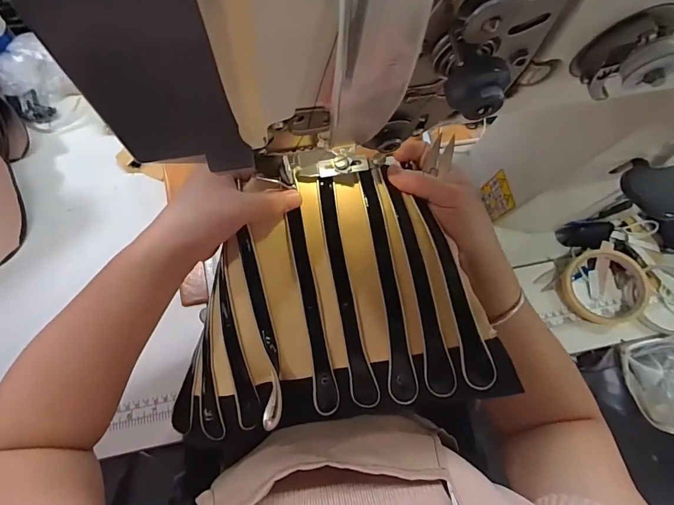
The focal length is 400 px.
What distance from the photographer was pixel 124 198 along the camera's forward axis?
1.736ft

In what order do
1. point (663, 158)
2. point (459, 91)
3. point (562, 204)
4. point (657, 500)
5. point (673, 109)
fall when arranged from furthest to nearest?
point (657, 500) > point (562, 204) > point (663, 158) > point (673, 109) > point (459, 91)

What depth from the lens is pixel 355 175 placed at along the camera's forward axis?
339mm

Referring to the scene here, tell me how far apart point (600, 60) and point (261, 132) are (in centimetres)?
14.8

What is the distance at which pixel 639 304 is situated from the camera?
0.492 meters

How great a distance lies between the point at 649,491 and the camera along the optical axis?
3.669 ft

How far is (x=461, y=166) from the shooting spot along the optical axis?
0.565 meters

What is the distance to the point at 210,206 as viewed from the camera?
30.0cm

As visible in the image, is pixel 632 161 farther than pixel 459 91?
Yes

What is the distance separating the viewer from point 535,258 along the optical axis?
536 millimetres

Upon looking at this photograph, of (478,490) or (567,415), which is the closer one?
(478,490)

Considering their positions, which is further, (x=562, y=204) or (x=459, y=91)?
(x=562, y=204)

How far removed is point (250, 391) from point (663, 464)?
1.295m

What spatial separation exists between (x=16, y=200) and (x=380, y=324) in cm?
48.5

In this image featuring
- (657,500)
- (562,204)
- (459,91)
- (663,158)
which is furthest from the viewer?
(657,500)

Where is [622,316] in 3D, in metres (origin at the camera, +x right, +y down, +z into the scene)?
(0.339, 0.077, 0.502)

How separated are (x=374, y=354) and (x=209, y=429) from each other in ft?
0.488

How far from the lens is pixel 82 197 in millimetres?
516

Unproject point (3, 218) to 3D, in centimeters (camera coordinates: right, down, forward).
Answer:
(-41.9, -4.2, 48.5)

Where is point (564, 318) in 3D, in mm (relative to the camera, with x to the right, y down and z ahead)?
(270, 79, 499)

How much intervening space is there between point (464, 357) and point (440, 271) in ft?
0.222

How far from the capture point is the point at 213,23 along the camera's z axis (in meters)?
0.126

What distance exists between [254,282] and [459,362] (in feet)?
0.561
